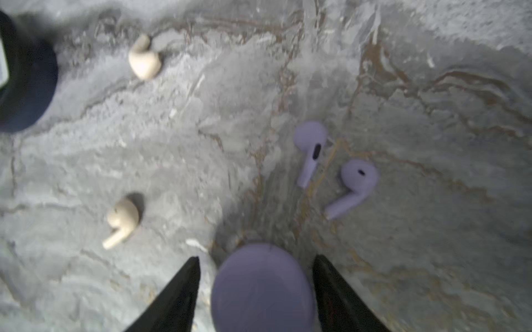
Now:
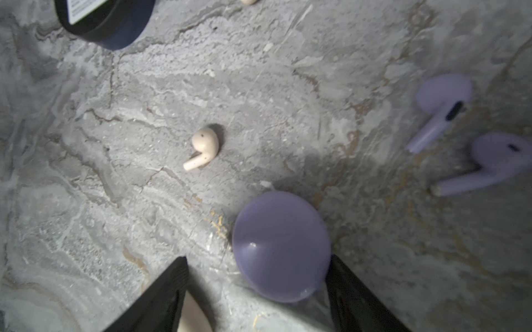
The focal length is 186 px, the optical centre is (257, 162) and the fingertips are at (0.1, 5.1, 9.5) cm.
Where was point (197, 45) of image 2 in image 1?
[106, 118]
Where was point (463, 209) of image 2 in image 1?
[350, 224]
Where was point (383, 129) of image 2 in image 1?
[279, 170]
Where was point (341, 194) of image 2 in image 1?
[258, 235]
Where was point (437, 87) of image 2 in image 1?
[303, 133]
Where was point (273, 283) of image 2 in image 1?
out of view
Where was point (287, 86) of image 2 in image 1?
[195, 145]
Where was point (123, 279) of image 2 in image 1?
out of view
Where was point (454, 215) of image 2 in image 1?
[345, 232]
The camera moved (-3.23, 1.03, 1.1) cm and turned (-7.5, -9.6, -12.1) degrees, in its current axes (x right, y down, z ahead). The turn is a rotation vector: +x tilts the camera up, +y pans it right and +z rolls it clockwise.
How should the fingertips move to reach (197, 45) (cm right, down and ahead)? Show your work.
Same point in image 1: (106, 118)
Lens distortion: small
Corrected for the turn = (106, 118) rotated by (7.5, 9.6, 12.1) degrees = (160, 72)
Shift in x = 160 - 197 = -37 px
Pixels from centre = 160 - 257 = -97 px
Depth = (focal length * move right - pixels from centre * move ahead) / shift = (186 * (-3.23) - (-97) * 1.1) / (-37) = (-600.78 - (-106.7)) / (-37) = -494.08 / (-37) = 13.4 cm
Right of the camera ≈ -4.3 cm
Down from the camera ≈ -7.9 cm
From the fingertips = (right, down, depth) - fingertips = (-4.3, -7.9, 13.4) - (0.1, 5.1, 9.5) = (-4.4, -13.0, 3.9) cm
Between the fingers? no
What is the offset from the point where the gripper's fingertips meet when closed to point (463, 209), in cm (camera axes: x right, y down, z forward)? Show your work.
Same point in image 1: (350, 224)
Lens distortion: small
Corrected for the turn = (350, 224) rotated by (7.5, 9.6, 12.1) degrees = (373, 225)
Shift in x = 373 - 463 = -90 px
Pixels from centre = 373 - 257 = 116 px
Depth = (focal length * move right - pixels from centre * move ahead) / shift = (186 * (-3.23) - 116 * 1.1) / (-90) = (-600.78 - 127.6) / (-90) = -728.38 / (-90) = 8.1 cm
Right of the camera = (x - centre x) * depth / focal length = (463 - 257) * 8.1 / 186 = 9.0 cm
Down from the camera = (y - centre y) * depth / focal length = (209 - 162) * 8.1 / 186 = 2.0 cm
From the fingertips = (right, down, depth) - fingertips = (9.0, 2.0, 8.1) - (0.1, 5.1, 9.5) = (8.9, -3.1, -1.4) cm
Between the fingers? no
